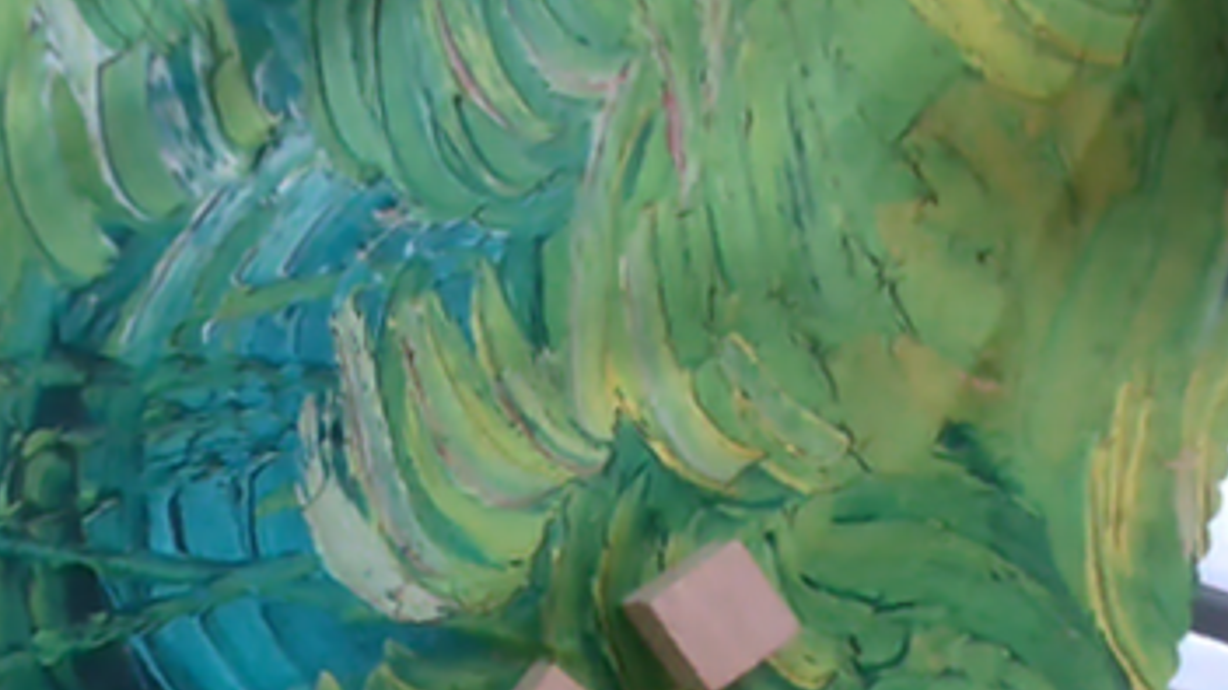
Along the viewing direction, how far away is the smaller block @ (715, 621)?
27.4 cm

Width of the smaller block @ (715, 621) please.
2.3 cm

